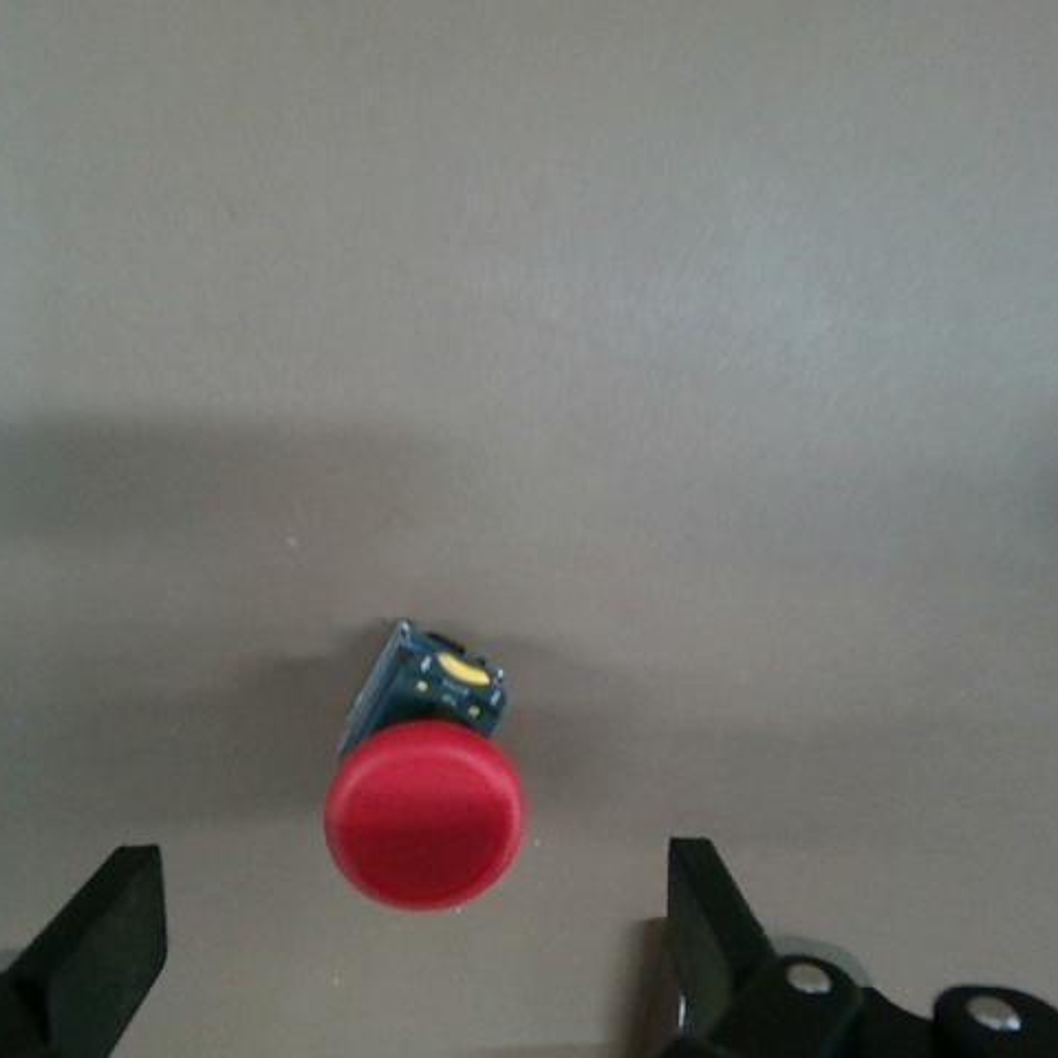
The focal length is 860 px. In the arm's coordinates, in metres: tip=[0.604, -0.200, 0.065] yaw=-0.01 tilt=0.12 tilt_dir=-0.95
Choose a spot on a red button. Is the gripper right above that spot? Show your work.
Red button: pixel (426, 805)
Spot straight below the gripper: (420, 861)
Gap right in the picture ≈ 0.002 m
Gap up in the picture ≈ 0.013 m
Picture right, in the arm's axes = (cos(yaw), sin(yaw)) = (cos(-0.01), sin(-0.01)) = (1.000, -0.010)
Picture up, in the arm's axes = (-sin(yaw), cos(yaw)) = (0.010, 1.000)
Move = gap right * picture right + gap up * picture up = 0.002 * (1.000, -0.010) + 0.013 * (0.010, 1.000) = (0.002, 0.013) m
Target = tip + move = (0.604, -0.200) + (0.002, 0.013) = (0.606, -0.187) m
Length of the move = sqrt(0.002^2 + 0.013^2) = 0.013 m
Lined up (within 0.02 m)? 0.013 < 0.02, so yes
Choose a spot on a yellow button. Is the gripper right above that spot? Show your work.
Yellow button: pixel (455, 666)
Spot straight below the gripper: (420, 861)
Gap right in the picture ≈ 0.010 m
Gap up in the picture ≈ 0.026 m
Picture right, in the arm's axes = (cos(yaw), sin(yaw)) = (cos(-0.01), sin(-0.01)) = (1.000, -0.010)
Picture up, in the arm's axes = (-sin(yaw), cos(yaw)) = (0.010, 1.000)
Move = gap right * picture right + gap up * picture up = 0.010 * (1.000, -0.010) + 0.026 * (0.010, 1.000) = (0.010, 0.026) m
Target = tip + move = (0.604, -0.200) + (0.010, 0.026) = (0.614, -0.174) m
Length of the move = sqrt(0.010^2 + 0.026^2) = 0.028 m
Lined up (within 0.02 m)? 0.028 >= 0.02, so no
